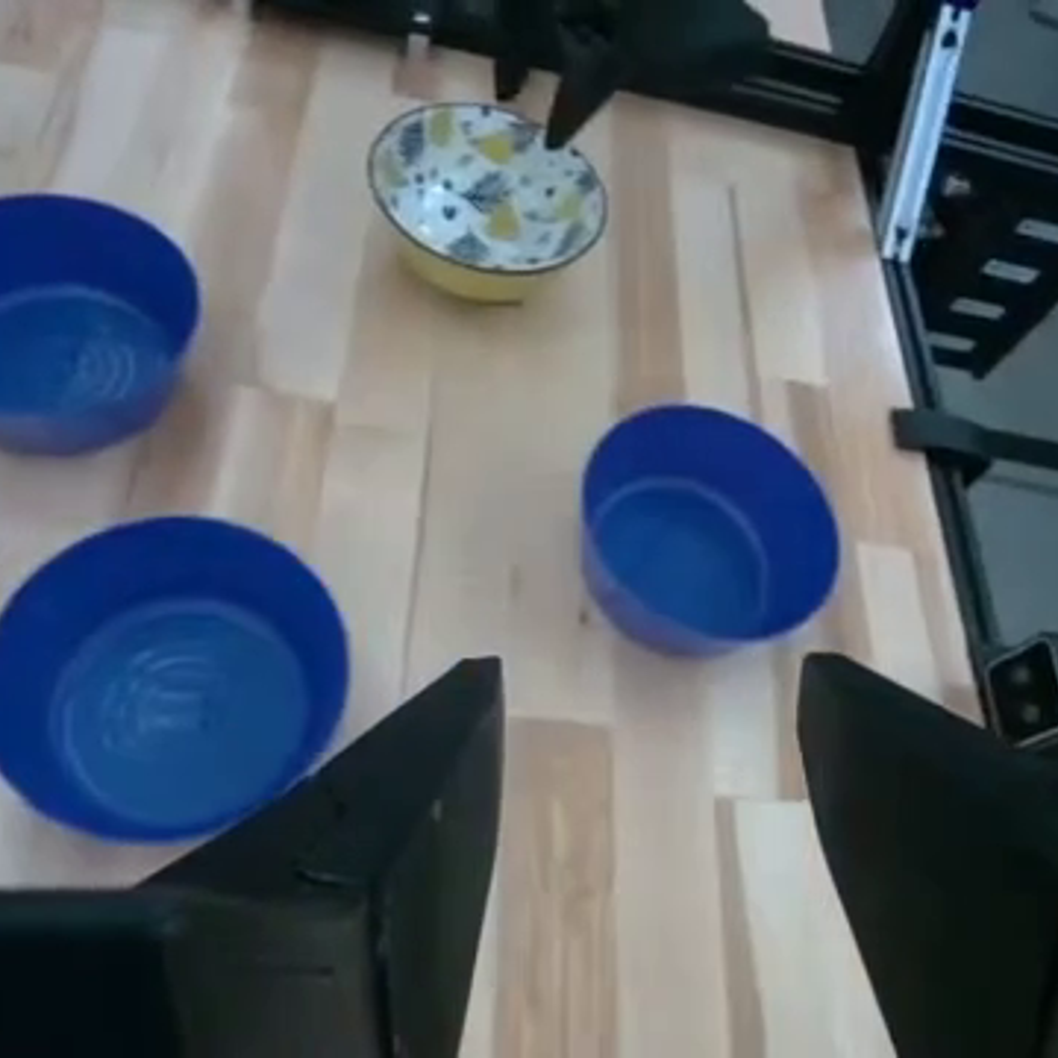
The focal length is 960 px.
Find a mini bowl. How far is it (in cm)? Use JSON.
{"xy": [166, 665], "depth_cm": 36.7}
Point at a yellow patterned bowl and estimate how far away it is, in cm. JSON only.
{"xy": [492, 201], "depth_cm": 51.6}
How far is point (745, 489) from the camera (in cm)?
46.8
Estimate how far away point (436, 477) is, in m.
0.45
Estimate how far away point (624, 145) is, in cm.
62.0
